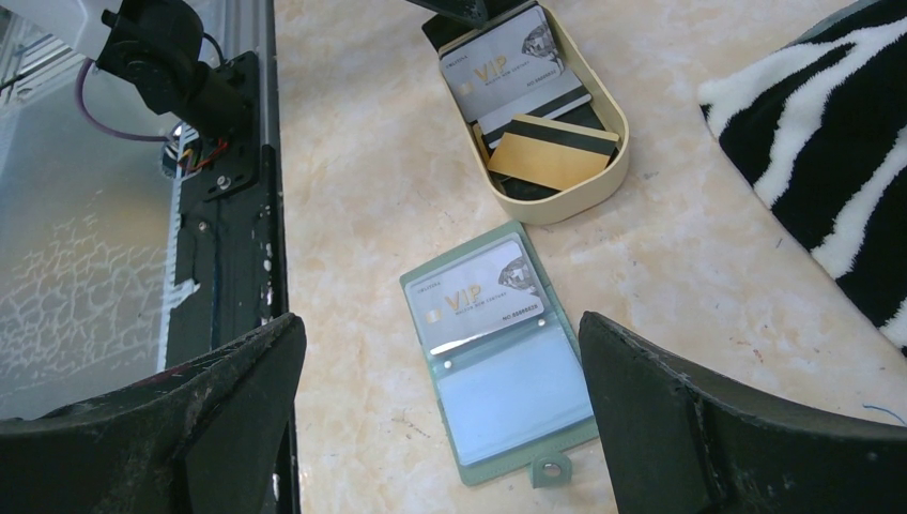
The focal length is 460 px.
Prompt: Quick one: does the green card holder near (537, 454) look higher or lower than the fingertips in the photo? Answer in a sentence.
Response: The green card holder near (537, 454) is lower in the photo.

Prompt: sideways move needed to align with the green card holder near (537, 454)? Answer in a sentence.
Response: Measured left/right from the fingertips, the green card holder sits 55 mm right.

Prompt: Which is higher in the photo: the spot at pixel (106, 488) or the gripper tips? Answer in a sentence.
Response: The gripper tips are higher in the photo.

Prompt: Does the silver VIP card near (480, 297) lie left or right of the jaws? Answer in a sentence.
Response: From the hand's current position, the silver VIP card near (480, 297) is to the right.

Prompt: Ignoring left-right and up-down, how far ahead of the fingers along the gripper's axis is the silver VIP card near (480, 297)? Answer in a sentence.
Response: Along the tool axis, the silver VIP card near (480, 297) sits beyond the tool tip by 109 mm.

